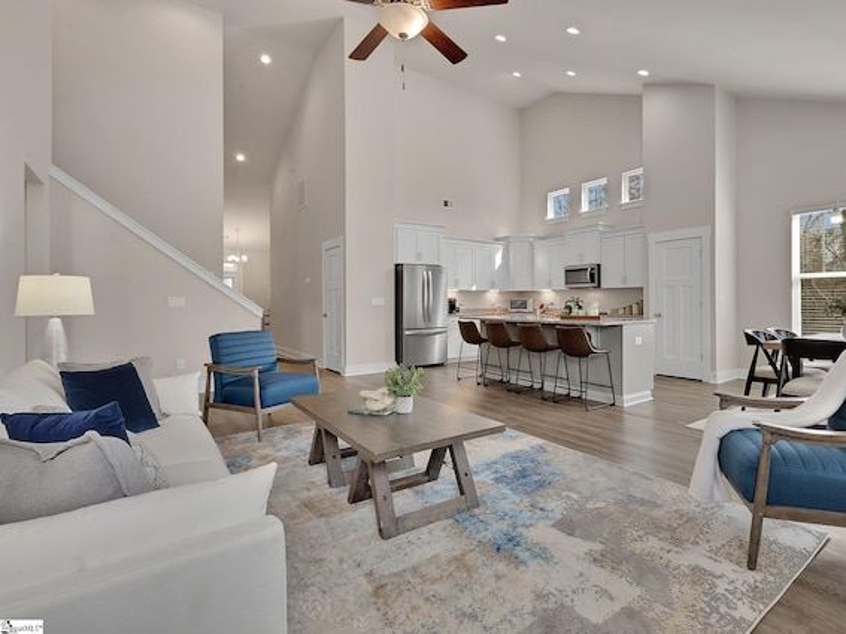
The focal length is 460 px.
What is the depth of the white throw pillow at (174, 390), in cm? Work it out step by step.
Opposite edges: (155, 390), (200, 390)
Real size ≈ 29.4 cm
Size in the image = 200 − 155 = 45 px
Depth = focal length × real size ÷ size in the image = 460 × 29.4 ÷ 45 = 300.5 cm
